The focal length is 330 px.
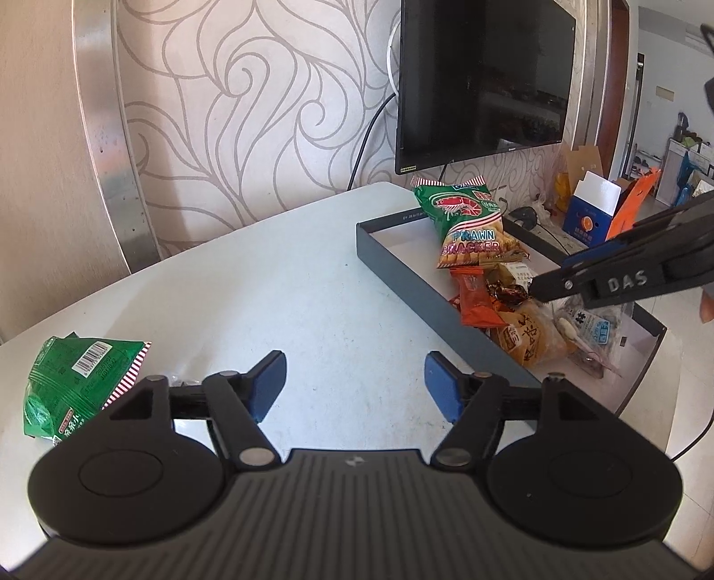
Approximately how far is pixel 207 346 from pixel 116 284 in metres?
0.186

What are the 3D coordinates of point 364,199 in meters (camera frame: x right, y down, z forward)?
(0.013, -0.125, 0.505)

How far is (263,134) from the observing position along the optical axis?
0.502 meters

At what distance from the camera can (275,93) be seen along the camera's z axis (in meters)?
0.474

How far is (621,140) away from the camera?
2255mm

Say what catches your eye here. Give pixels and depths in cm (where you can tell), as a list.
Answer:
- green snack bag (76,379)
- brown wrapped candy (507,292): 26.4 cm
- green prawn cracker bag (464,219): 31.4 cm
- television (482,76): 62.0 cm
- dark tray (393,263): 30.3 cm

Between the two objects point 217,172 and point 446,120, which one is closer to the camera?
point 217,172

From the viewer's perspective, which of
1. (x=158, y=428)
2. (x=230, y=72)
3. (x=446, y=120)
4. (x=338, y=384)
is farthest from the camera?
(x=446, y=120)

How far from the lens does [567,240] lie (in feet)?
3.714

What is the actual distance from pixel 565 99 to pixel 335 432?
4.374ft

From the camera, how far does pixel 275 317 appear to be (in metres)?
0.297

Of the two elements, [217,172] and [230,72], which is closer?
[230,72]

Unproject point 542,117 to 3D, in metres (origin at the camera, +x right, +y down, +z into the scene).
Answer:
(0.616, -0.538, 0.885)

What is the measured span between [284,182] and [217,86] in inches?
8.49

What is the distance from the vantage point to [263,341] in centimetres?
27.4

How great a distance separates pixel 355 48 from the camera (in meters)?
0.508

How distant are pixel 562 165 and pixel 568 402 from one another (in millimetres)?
1727

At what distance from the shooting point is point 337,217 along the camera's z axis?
17.95 inches
